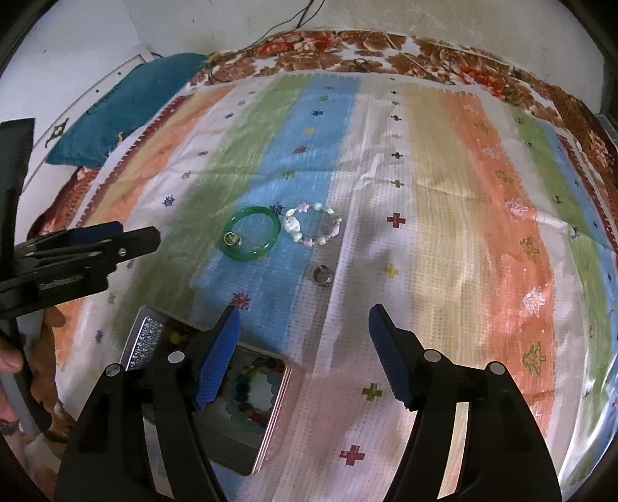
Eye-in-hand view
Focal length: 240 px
Operator: Which has the larger distance to the camera, the open jewelry box seen at x=247, y=390 or the spot at x=266, y=226?
Robot: The spot at x=266, y=226.
Operator: Estimate, in the real 3D scene, the distance from the spot at x=148, y=382 to the spot at x=157, y=78.
Robot: 93.2 centimeters.
Operator: Which is nearest the camera out of the spot at x=495, y=163 and the spot at x=148, y=382?
Robot: The spot at x=148, y=382.
Operator: Give me the range from the camera to the spot at x=157, y=78.
Robot: 53.1 centimeters.
Operator: Work out how far the spot at x=269, y=185 is from the camera's viewpoint.
Robot: 30.0 centimeters.
